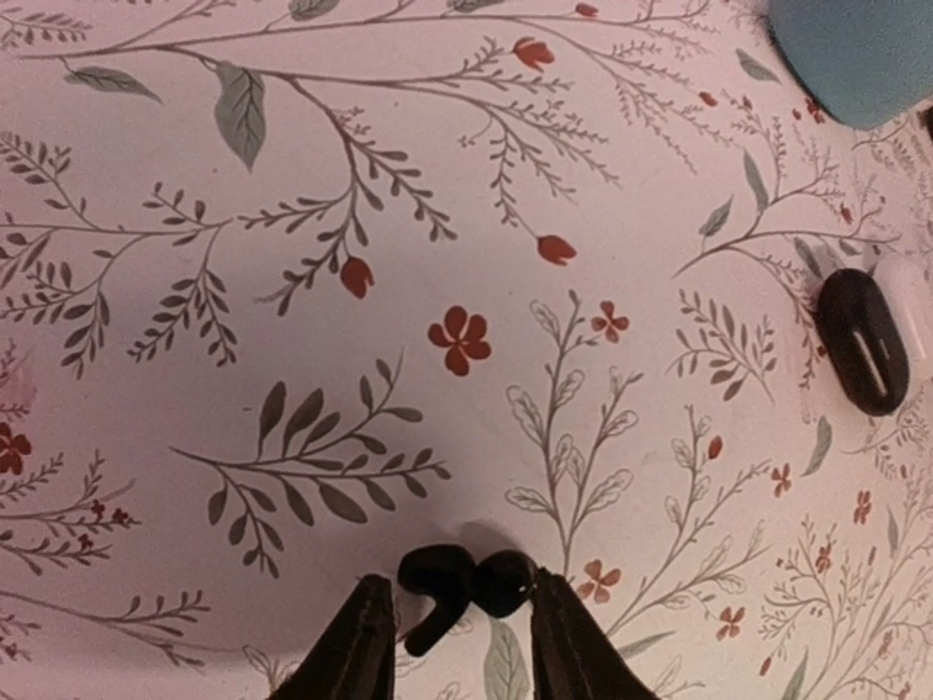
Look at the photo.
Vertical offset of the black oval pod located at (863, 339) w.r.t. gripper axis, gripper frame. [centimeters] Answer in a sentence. The up/down move of the end effector in its own frame that lines it up with the black oval pod located at (863, 339) is 2.4 centimetres up.
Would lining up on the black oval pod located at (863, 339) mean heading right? yes
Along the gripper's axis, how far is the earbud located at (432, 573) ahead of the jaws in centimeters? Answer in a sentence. The approach depth from the fingertips to the earbud located at (432, 573) is about 1.3 centimetres.
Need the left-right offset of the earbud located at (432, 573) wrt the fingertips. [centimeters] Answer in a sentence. The left/right displacement of the earbud located at (432, 573) relative to the tool tip is 0.7 centimetres left.
